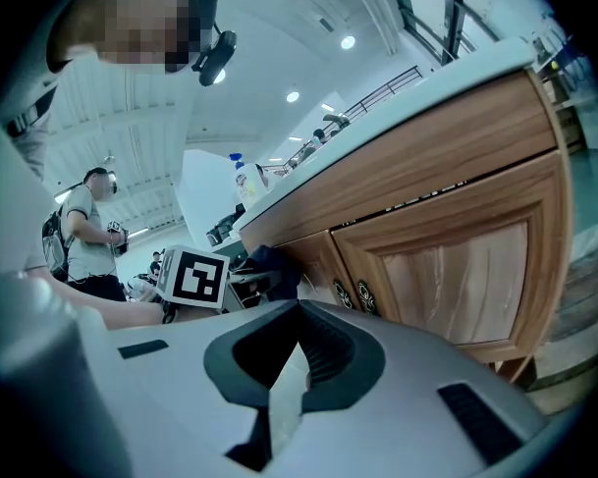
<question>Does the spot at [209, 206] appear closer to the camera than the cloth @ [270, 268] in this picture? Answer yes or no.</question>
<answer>No</answer>
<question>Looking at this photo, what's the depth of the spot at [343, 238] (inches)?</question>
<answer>Around 8 in</answer>
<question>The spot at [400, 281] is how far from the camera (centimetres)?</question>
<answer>Around 17 cm</answer>
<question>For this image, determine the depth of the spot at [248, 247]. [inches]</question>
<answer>Around 16 in</answer>
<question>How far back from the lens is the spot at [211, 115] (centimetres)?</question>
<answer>Around 328 cm</answer>
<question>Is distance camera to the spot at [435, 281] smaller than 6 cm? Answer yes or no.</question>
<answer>No</answer>
